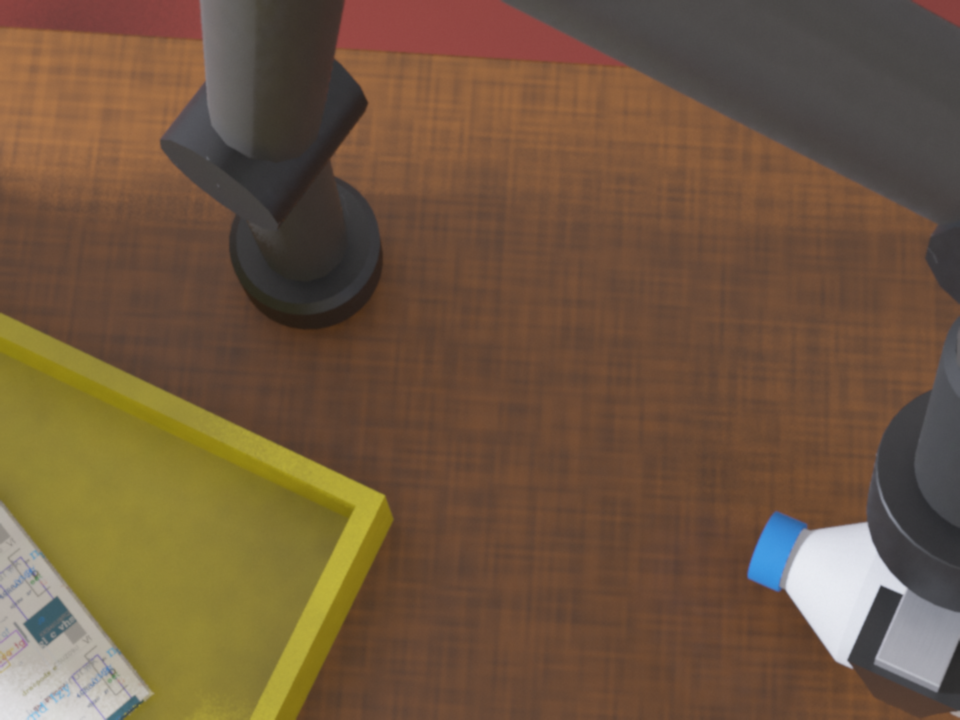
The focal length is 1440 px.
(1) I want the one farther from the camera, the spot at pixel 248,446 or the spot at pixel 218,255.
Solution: The spot at pixel 218,255.
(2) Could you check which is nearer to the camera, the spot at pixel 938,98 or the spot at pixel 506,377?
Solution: The spot at pixel 938,98.
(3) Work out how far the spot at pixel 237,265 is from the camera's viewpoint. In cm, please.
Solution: Approx. 65.8 cm.
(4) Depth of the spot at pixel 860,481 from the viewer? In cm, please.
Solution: Approx. 67.1 cm.
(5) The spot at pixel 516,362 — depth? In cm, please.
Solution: Approx. 68.3 cm.
